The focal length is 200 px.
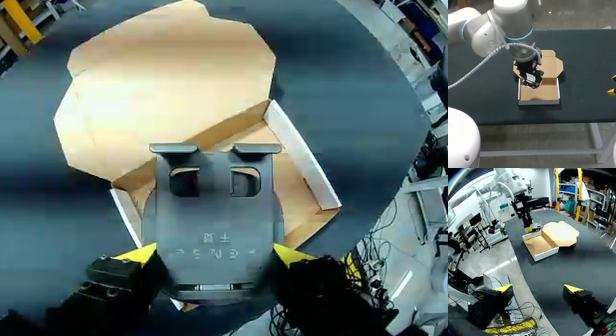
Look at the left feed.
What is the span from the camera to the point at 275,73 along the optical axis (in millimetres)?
264

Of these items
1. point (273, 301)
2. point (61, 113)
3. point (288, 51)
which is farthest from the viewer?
point (288, 51)

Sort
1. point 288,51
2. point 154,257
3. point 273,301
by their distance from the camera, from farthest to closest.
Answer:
point 288,51 → point 273,301 → point 154,257

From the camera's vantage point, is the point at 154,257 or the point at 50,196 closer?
the point at 154,257

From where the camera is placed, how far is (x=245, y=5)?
0.987 ft

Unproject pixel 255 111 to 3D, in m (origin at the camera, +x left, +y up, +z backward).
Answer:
(-0.034, 0.061, -0.215)

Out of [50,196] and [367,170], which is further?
[367,170]

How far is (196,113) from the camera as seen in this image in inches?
7.54

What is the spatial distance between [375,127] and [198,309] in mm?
371

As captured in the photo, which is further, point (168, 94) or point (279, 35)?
point (279, 35)

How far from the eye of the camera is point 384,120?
27.2 cm

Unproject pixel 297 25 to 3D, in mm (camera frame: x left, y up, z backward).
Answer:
(-144, 271, -299)

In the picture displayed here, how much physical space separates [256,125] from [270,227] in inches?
6.73

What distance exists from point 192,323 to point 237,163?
0.710 ft

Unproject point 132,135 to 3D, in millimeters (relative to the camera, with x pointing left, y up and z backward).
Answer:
(87, 32, -179)

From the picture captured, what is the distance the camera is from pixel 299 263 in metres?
0.074

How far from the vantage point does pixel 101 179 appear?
0.708ft

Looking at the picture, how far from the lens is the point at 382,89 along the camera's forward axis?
0.289 meters

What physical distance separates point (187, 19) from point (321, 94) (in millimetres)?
213

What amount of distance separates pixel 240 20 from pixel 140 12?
0.194 m

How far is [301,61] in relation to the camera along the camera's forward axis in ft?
0.903

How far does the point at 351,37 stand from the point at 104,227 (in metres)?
0.570

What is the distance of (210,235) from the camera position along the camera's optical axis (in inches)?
3.44
